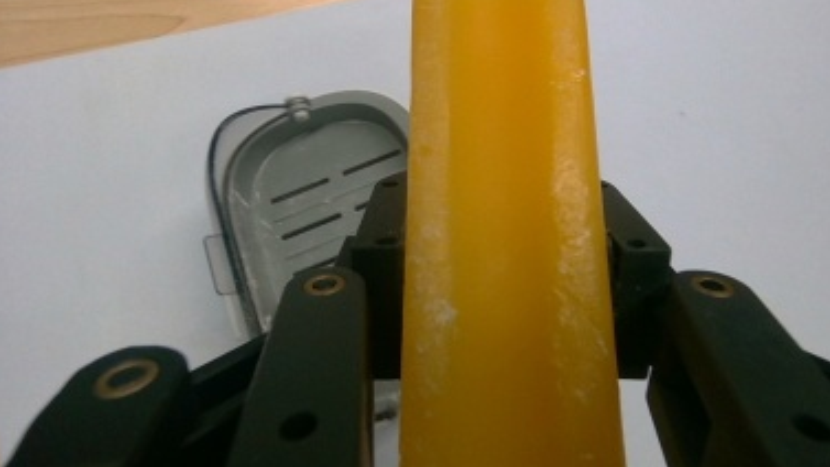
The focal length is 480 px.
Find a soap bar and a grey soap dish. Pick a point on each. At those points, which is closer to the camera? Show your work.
Soap bar: at (509, 379), depth ≈ 6.9 cm
Grey soap dish: at (302, 153), depth ≈ 20.0 cm
Comparison: 6.9 < 20.0
Answer: soap bar
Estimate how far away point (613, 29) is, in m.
0.293
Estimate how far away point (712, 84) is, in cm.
29.7
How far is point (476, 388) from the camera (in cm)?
6.9
